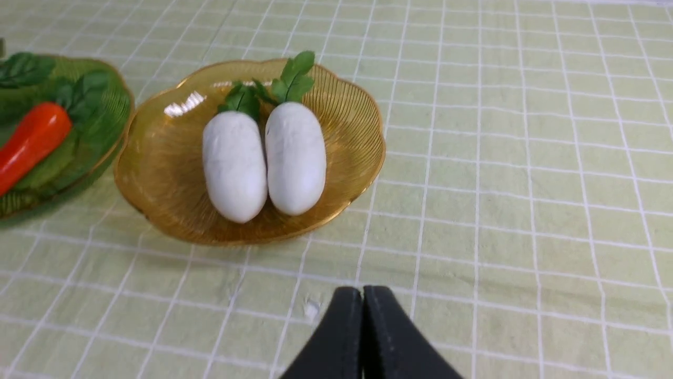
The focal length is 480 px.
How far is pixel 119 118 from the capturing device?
498mm

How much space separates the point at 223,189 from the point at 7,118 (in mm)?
314

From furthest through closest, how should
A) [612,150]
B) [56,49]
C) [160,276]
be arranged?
1. [56,49]
2. [612,150]
3. [160,276]

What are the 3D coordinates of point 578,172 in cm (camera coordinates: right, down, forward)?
(22.1, -2.4, 45.7)

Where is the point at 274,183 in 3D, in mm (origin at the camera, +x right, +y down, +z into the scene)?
(-63, -13, 412)

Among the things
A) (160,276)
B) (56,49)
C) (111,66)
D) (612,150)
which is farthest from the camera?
(56,49)

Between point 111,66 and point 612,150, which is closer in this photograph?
point 612,150

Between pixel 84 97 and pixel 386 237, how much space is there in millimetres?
354

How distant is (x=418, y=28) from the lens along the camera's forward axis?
2.041 feet

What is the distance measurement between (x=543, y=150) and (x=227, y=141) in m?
0.307

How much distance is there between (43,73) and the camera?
0.534m

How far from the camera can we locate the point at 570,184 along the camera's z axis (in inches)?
17.65

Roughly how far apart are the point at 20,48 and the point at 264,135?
0.414 m

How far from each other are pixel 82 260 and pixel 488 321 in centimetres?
34.3

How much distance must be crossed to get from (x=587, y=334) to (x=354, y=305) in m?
0.324

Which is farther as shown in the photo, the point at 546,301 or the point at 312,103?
the point at 312,103

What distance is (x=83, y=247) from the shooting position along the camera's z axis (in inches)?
16.67

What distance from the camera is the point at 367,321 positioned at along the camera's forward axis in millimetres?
96

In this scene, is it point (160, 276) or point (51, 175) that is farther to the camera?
point (51, 175)

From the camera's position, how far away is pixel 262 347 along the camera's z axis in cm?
36.3

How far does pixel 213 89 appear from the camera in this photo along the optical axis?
50.5cm

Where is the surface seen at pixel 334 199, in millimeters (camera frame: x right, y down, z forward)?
(-11, 2, 432)

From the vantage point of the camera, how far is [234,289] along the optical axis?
15.49 inches
